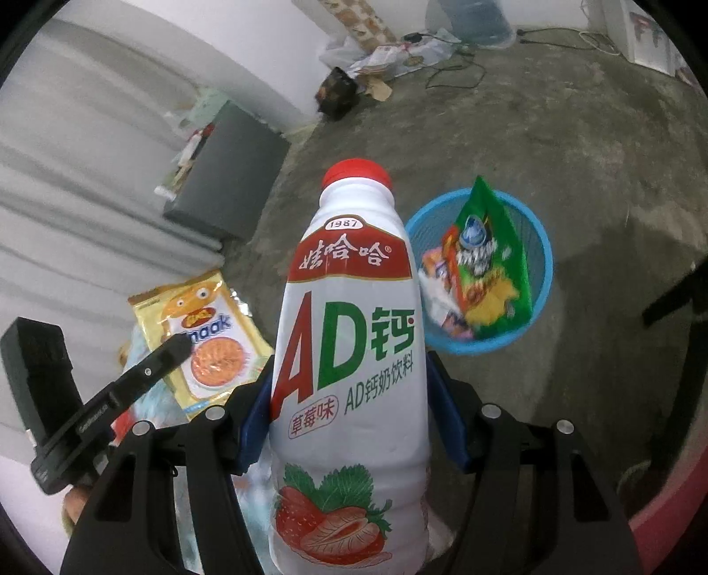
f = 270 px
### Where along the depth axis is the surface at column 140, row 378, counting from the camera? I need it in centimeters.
12.8 cm

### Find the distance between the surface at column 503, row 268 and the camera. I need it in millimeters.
313 mm

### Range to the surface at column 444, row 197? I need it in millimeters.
413 mm

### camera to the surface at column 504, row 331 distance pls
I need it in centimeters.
31.4 cm

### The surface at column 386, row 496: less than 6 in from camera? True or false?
True

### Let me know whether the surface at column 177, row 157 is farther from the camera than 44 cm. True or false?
True

